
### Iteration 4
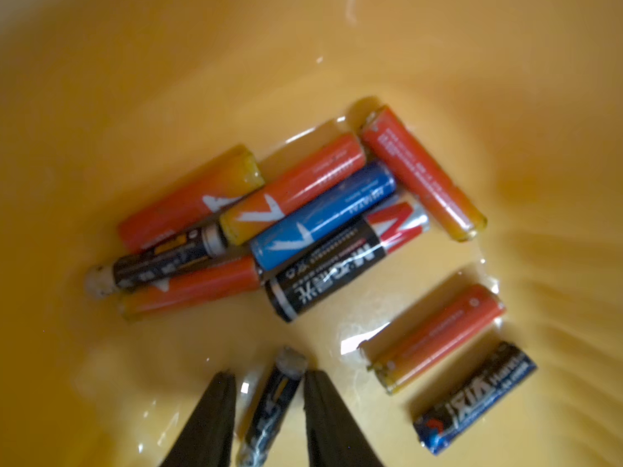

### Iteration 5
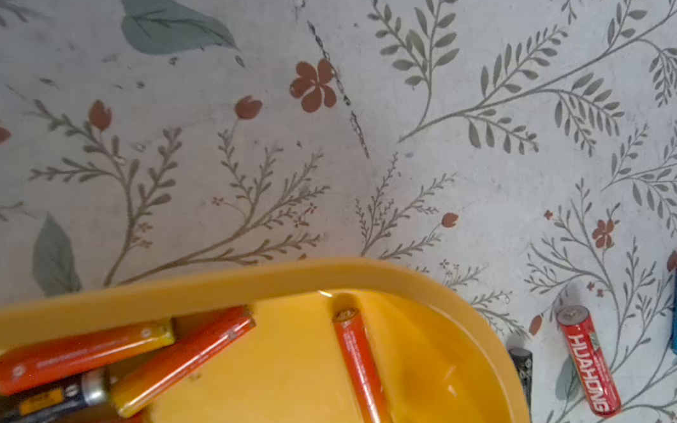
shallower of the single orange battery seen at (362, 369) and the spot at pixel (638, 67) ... the single orange battery seen at (362, 369)
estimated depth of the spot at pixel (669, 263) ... 7.4 inches
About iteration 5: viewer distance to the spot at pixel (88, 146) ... 5.4 inches
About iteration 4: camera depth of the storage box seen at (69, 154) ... 2.7 inches
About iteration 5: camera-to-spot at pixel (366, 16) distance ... 5.9 inches
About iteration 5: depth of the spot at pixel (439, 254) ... 6.4 inches
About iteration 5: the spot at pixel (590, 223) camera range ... 6.9 inches
